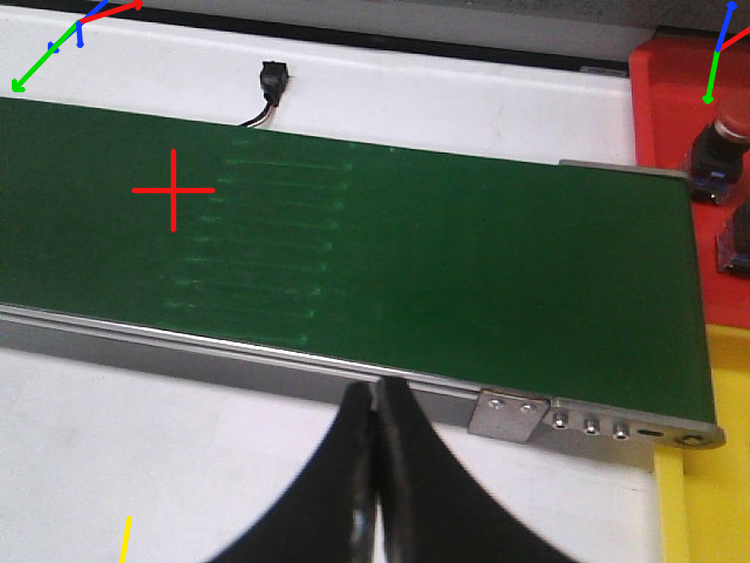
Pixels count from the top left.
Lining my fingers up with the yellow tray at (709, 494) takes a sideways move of 0.18 meters right.
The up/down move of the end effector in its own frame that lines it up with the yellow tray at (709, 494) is 0.16 meters down.
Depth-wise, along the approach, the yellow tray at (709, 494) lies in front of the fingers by 0.15 meters.
